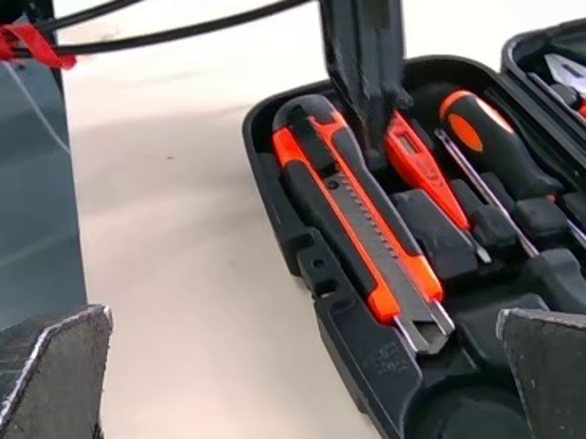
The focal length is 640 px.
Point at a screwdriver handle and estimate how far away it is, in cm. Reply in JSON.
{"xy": [487, 138], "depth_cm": 23.9}
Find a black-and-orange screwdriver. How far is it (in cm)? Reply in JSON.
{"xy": [409, 154], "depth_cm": 24.1}
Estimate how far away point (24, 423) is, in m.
0.067
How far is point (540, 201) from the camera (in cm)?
21.8
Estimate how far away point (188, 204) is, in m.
0.296
